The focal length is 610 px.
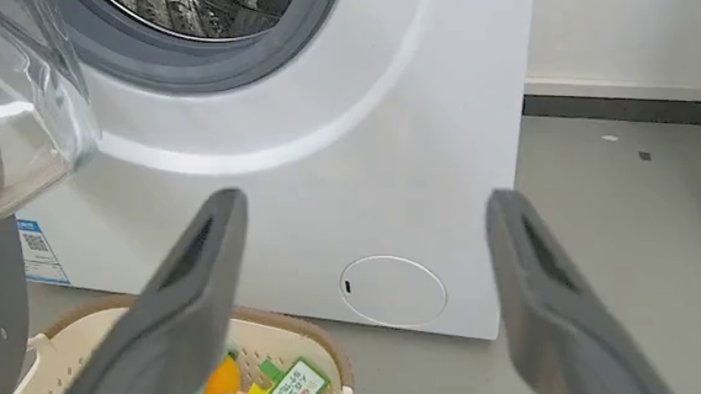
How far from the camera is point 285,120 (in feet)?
1.827

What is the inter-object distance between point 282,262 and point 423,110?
0.828 ft

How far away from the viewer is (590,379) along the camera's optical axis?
0.246ft

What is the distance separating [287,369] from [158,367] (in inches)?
19.32

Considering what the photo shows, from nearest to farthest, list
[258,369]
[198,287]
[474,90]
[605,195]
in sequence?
[198,287]
[474,90]
[258,369]
[605,195]

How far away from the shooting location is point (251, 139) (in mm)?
578

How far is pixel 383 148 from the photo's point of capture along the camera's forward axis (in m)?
0.532

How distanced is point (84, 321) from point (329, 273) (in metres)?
0.244

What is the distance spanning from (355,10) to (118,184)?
0.321m

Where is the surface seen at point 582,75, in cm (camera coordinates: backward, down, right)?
(-99.2, -20.1, 38.1)

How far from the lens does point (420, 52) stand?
1.528 ft

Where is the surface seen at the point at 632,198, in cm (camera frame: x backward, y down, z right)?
(-87.8, 0.2, 40.9)

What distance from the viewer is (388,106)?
19.77 inches

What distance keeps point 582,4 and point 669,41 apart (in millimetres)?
148

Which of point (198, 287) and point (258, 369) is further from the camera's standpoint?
point (258, 369)

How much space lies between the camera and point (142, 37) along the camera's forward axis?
0.584 meters

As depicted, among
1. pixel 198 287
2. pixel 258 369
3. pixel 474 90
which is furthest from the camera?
pixel 258 369

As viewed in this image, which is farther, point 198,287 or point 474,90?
point 474,90

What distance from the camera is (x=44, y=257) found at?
0.752 metres

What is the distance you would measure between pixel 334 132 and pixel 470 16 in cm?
16.1

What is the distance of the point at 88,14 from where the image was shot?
57.5 centimetres

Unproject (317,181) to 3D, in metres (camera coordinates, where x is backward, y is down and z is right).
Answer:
(-0.572, -0.015, -0.032)
